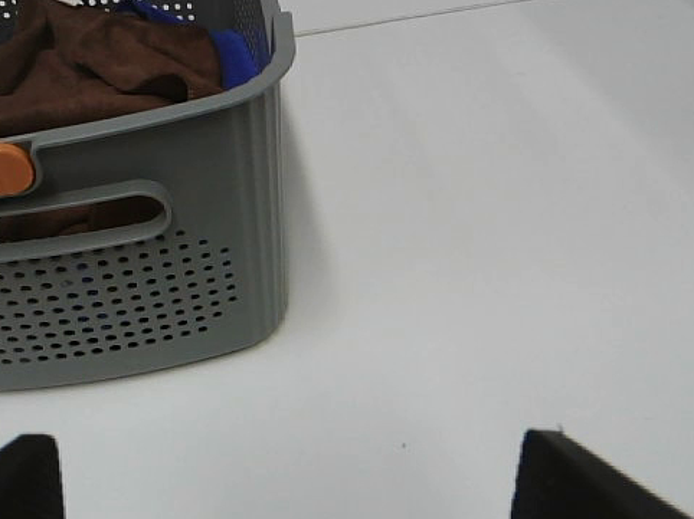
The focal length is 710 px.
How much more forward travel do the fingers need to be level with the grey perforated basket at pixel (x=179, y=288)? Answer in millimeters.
263 millimeters
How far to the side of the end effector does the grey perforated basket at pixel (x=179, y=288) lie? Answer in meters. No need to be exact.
Left 0.05 meters
